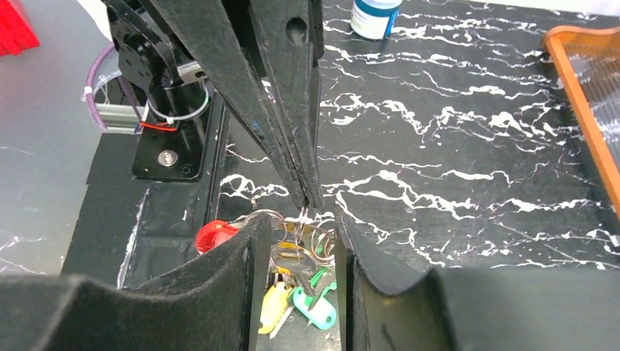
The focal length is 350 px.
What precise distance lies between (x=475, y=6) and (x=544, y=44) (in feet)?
0.415

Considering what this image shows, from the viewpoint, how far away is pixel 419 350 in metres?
0.045

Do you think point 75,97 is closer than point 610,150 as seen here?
Yes

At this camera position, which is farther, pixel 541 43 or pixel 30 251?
pixel 541 43

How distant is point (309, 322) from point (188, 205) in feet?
0.542

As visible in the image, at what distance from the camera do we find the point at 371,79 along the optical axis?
1.513 feet

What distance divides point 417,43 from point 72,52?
0.464 meters

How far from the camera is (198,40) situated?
0.118 metres

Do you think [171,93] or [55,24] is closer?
[171,93]

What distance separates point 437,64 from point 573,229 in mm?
271

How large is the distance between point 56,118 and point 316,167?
0.372 metres

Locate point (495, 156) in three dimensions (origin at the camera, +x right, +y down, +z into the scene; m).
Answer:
(0.230, -0.024, 0.418)

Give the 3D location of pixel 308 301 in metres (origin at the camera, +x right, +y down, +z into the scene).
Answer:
(-0.001, 0.112, 0.306)

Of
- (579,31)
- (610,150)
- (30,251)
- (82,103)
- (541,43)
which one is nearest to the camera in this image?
(30,251)

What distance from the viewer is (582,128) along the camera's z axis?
0.429 metres

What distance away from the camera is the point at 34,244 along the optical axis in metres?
0.318

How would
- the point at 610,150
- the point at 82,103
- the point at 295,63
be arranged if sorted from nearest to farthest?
the point at 295,63
the point at 82,103
the point at 610,150

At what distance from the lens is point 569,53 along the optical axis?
1.698 feet

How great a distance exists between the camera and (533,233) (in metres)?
0.371

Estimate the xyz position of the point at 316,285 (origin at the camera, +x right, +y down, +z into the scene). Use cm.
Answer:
(0.6, 10.0, 31.1)

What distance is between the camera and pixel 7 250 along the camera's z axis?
31.4cm

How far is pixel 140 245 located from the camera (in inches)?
12.89

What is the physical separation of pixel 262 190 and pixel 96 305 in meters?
0.329
